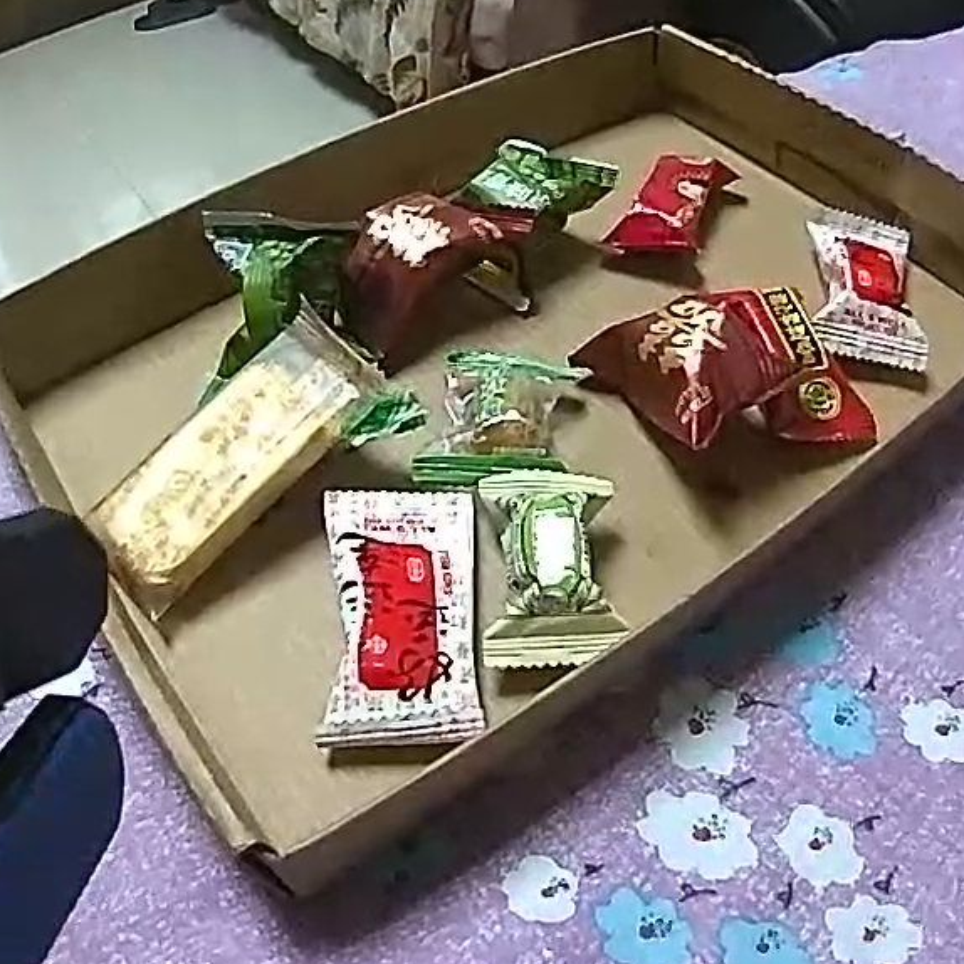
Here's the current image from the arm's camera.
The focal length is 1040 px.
Q: If the robot grabbed at the view's centre and missed the long pale bar, which way should the next attempt move, left or right?
A: Left.
Q: To slide the big red bag located at x=717, y=366 away from the centre of the photo, which side of it should I push, left or right?
A: Left.
Q: Which direction word would mislead someone about where the light green packet located at x=550, y=560 is relative to the white-and-red packet located at x=402, y=610, left or right?
A: Left.
Q: If the gripper were directly over the long pale bar but should be over the white-and-red packet located at x=402, y=610, which way should it shift to correct the error, left or right?
A: Right.
